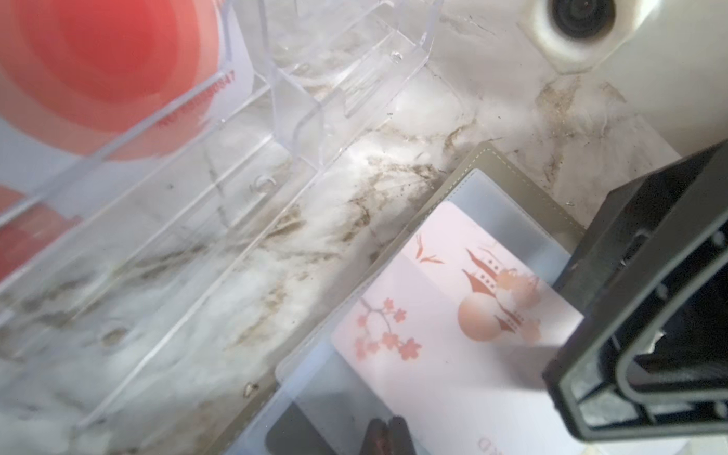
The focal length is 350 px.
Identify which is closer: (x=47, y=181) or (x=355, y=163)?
(x=47, y=181)

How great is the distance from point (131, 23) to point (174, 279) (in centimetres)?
6.2

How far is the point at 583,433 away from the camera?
0.07 meters

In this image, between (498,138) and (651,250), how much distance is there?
0.11m

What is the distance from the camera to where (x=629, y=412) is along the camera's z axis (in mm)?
68

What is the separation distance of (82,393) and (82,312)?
0.02 meters

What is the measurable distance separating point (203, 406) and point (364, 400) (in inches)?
1.68

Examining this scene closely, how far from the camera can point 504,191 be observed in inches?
5.53

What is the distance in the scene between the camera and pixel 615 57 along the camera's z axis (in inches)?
4.10

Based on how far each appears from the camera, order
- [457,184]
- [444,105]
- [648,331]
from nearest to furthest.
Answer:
[648,331], [457,184], [444,105]

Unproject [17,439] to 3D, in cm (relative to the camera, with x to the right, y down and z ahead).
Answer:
(-7.8, 4.5, 8.4)

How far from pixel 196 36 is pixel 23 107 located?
3.9 centimetres

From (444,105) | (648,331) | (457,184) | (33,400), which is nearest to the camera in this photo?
(648,331)

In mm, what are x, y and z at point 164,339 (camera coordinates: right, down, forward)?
(-54, 29, 100)

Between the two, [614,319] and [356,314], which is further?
[356,314]

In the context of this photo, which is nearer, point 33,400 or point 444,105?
point 33,400

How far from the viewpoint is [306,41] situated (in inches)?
6.45

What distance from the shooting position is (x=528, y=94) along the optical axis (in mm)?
197

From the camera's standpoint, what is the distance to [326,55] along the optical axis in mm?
164

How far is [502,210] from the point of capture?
0.14 metres

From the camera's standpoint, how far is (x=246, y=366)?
102mm

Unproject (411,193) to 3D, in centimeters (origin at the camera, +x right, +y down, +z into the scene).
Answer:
(2.0, -1.3, 14.4)

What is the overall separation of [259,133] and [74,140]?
64mm
